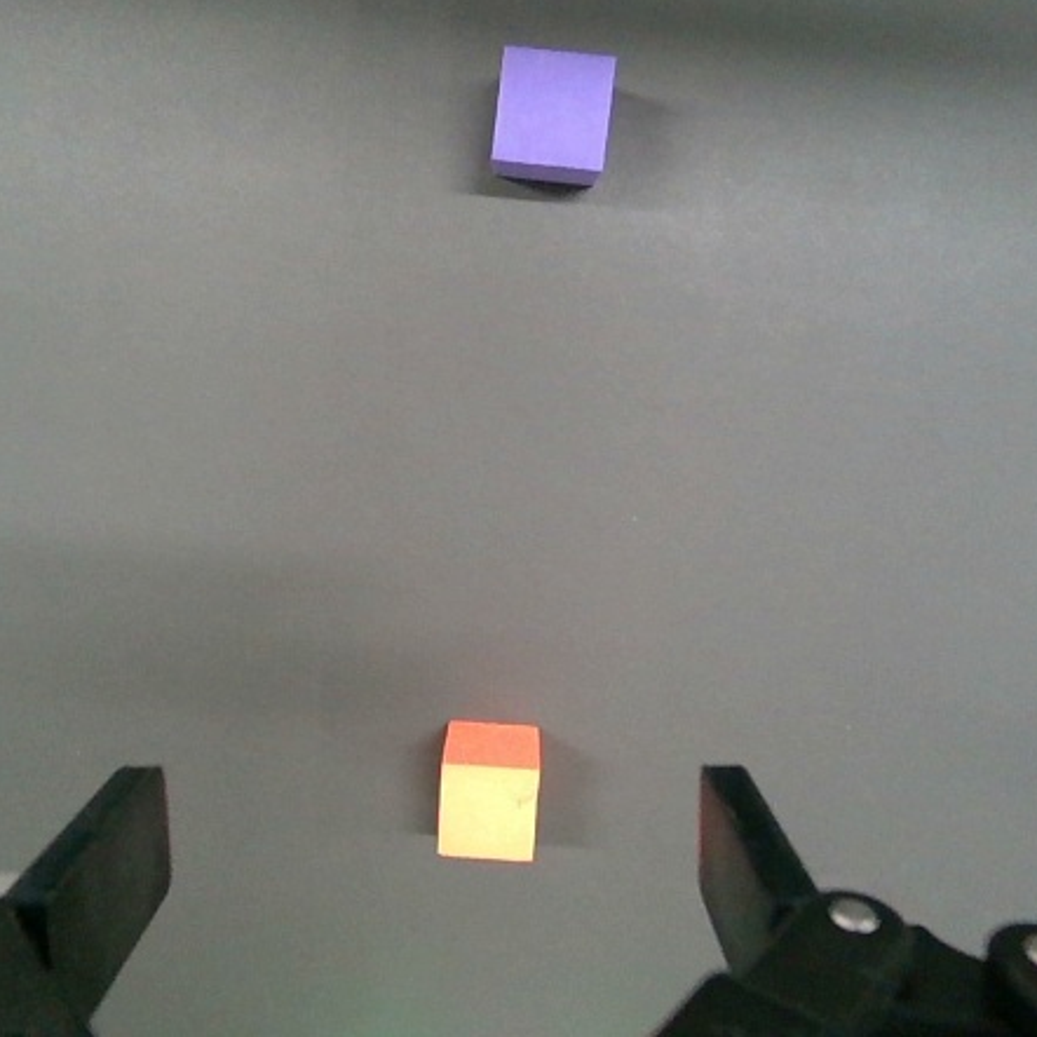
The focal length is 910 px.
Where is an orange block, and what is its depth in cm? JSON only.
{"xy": [493, 761], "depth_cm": 56.3}
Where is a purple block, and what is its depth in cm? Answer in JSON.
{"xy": [554, 92], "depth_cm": 48.8}
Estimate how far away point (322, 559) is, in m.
0.598
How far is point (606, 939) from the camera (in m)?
0.638
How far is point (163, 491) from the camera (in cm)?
59.5
